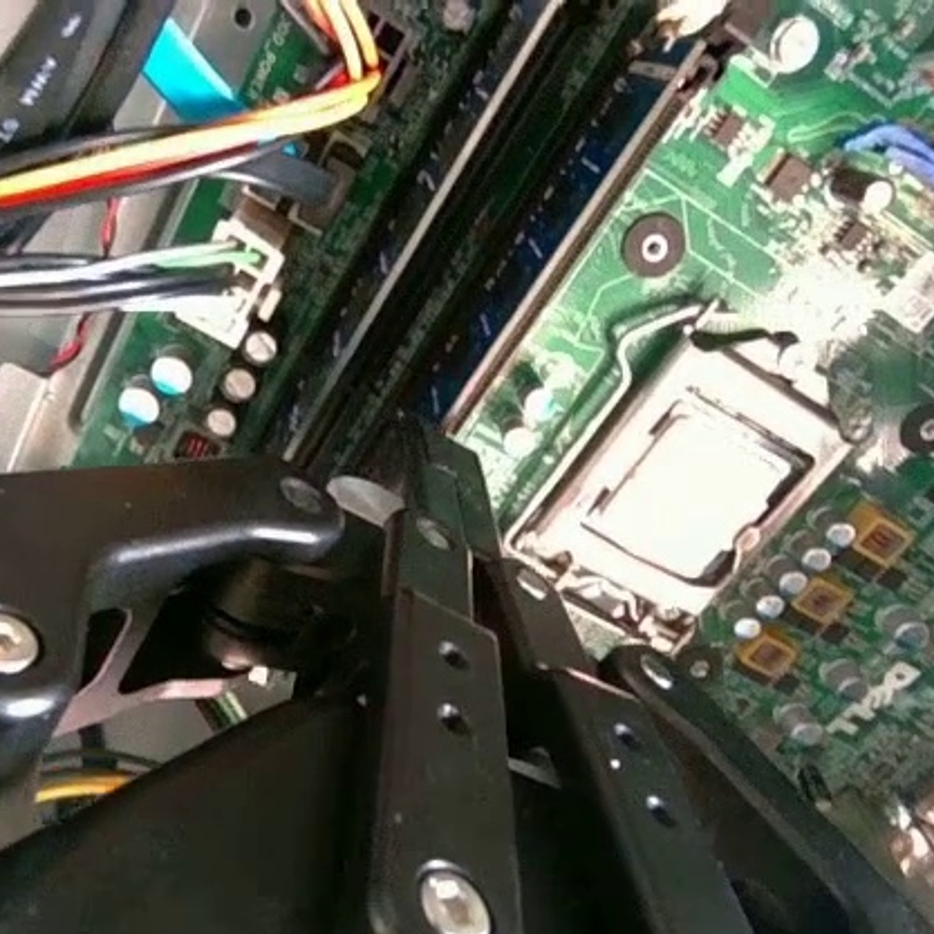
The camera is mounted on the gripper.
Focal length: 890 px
Operator: How far into the scene is the processor socket located at <675, 487>, counting from the camera?
Robot: Around 18.7 centimeters
Operator: For my lab report, what is the width of the processor socket located at <675, 487>?
Robot: Around 6.1 centimeters
